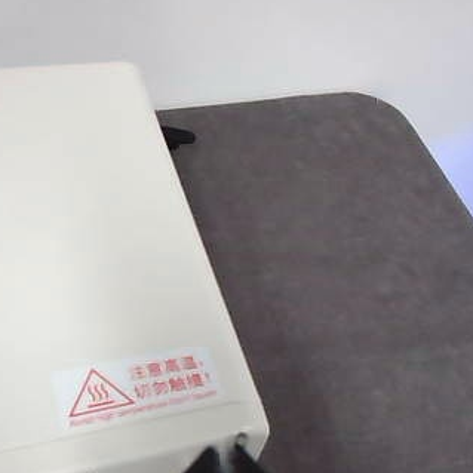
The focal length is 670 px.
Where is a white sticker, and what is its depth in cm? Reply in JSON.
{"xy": [165, 383], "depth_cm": 23.6}
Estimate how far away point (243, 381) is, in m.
0.240
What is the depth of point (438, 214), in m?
0.604
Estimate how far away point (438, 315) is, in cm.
53.9
